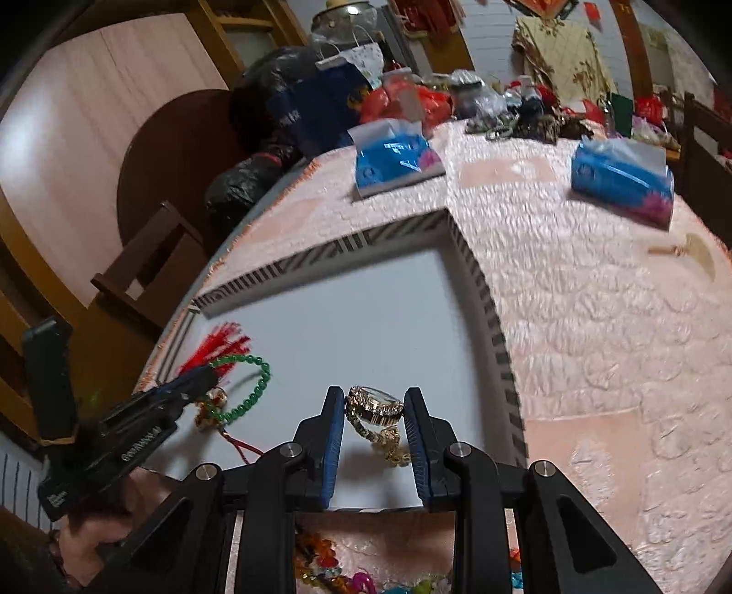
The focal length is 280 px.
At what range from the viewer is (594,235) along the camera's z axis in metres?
0.20

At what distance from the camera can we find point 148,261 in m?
0.66

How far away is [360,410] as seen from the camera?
125 mm

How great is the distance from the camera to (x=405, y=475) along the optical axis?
14.5cm

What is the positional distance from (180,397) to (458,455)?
0.18 metres

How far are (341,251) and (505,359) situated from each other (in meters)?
0.19

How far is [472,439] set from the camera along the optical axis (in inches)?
5.64

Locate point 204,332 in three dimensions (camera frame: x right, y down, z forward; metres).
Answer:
(-0.215, 0.010, 0.327)

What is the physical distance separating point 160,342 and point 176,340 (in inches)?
5.91

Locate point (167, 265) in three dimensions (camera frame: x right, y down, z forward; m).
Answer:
(-0.619, -0.183, 0.698)

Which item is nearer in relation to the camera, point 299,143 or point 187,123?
point 299,143

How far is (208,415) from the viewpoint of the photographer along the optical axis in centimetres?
22.3

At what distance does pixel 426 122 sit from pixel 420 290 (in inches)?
20.57

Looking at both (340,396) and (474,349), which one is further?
(474,349)

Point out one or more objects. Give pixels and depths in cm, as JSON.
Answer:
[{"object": "gold watch", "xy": [373, 402], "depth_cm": 12.8}]

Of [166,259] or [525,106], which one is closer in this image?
[525,106]

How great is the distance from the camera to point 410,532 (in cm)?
12.2

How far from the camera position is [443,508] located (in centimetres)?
6.4
